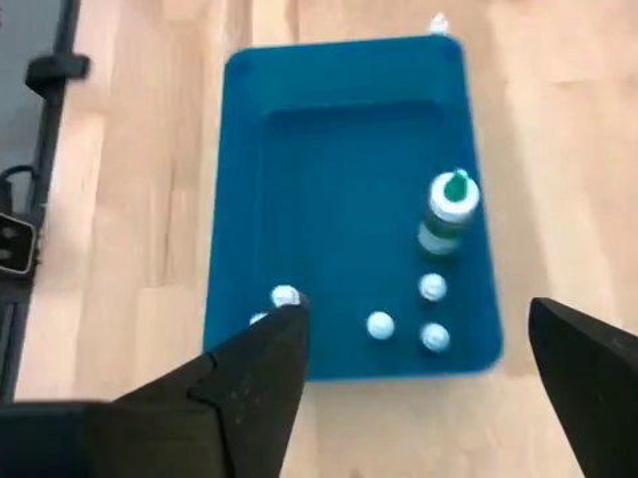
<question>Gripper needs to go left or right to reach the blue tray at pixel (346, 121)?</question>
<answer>Left.</answer>
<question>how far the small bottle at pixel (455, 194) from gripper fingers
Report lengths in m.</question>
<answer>0.153 metres.</answer>
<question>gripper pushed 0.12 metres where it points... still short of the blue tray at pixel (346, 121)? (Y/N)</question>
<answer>Y.</answer>
